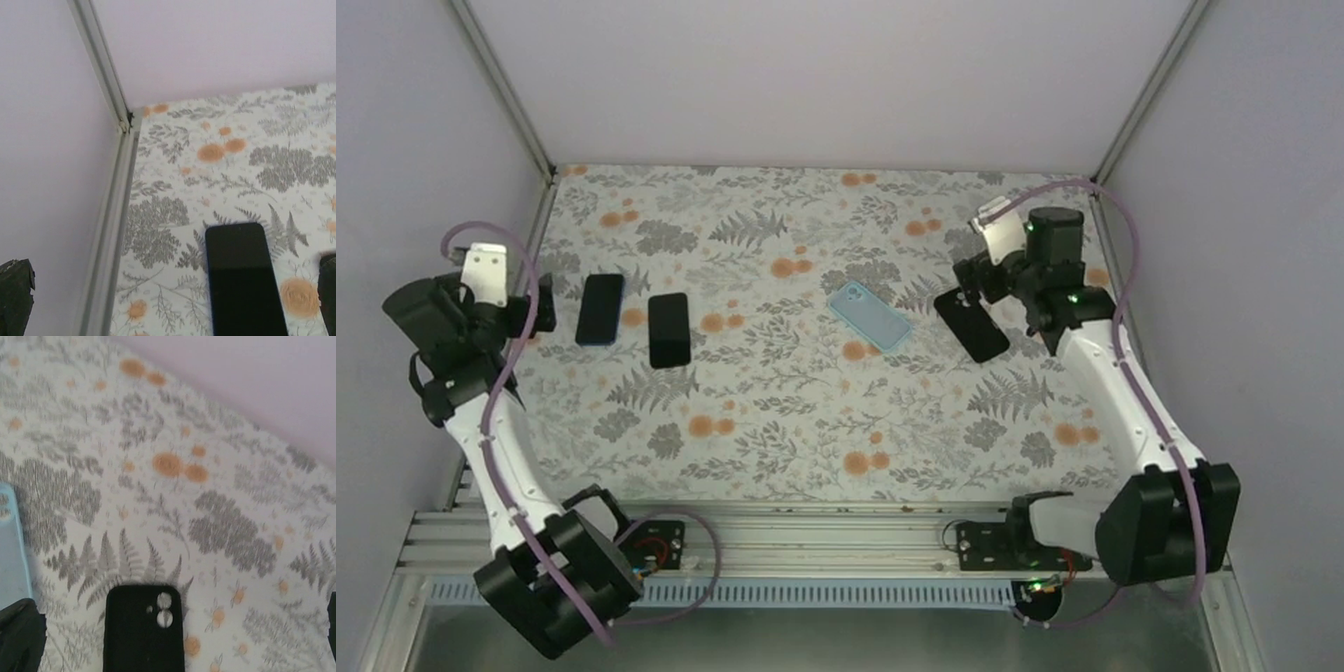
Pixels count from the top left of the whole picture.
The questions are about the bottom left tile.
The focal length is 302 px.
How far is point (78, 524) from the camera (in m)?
0.329
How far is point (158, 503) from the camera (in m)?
0.368
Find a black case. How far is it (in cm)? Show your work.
Position in the image: (143, 626)
Edges: (105, 627), (182, 627)
Apparent size = 182 - 105 = 77 px
Physical size ≈ 7.8 cm
Distance = focal length × physical size / apparent size = 302 × 7.8 / 77 = 30.6 cm
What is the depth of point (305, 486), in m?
0.453
